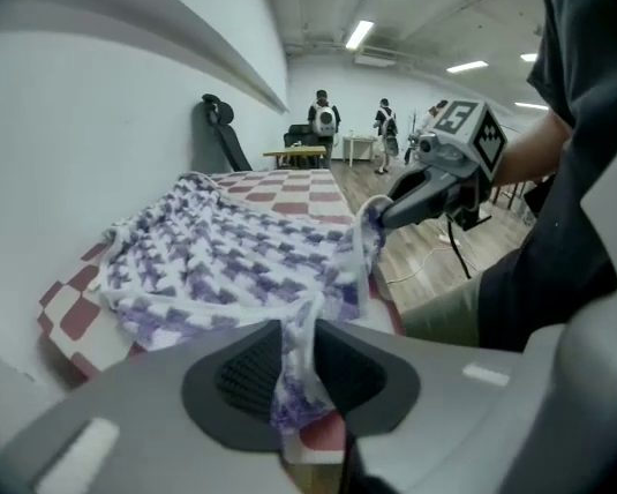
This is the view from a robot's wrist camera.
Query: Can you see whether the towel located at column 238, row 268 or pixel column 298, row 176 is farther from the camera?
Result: Pixel column 298, row 176
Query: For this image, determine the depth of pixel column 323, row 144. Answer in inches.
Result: 91.7 in
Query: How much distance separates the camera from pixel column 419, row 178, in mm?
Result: 206 mm
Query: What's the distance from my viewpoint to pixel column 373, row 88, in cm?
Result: 353.0 cm
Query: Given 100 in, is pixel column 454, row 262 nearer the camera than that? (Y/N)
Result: Y
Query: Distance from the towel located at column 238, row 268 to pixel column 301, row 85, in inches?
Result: 210.9 in
